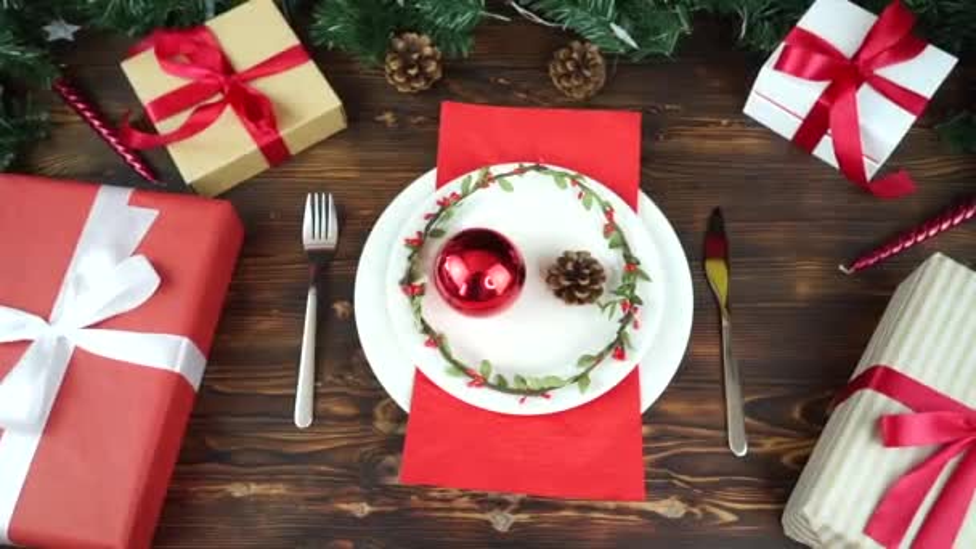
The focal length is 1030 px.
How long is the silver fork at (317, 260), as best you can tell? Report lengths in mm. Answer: Around 196 mm, longest side.
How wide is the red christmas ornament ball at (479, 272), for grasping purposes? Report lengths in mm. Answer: It's about 69 mm across.
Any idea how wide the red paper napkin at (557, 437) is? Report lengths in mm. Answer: That'd be about 167 mm.
